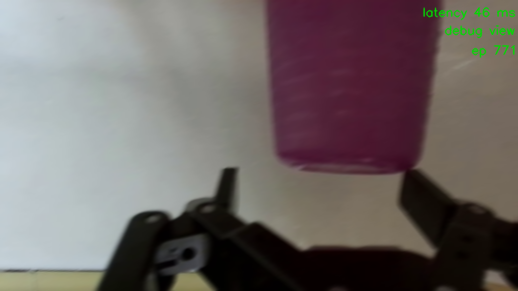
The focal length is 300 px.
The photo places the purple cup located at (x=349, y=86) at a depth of 10.0cm.
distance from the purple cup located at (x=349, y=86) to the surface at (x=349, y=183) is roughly 12.4cm
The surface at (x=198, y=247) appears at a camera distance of 11.5cm.
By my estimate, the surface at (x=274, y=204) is 20.5cm from the camera.
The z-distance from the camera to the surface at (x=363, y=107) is 9.9cm.
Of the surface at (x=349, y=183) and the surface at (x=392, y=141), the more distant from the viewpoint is the surface at (x=349, y=183).
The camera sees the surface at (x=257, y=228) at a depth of 9.5cm.
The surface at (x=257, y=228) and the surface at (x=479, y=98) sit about 19.2cm from each other.
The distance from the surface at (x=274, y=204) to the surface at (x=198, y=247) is 9.6cm.
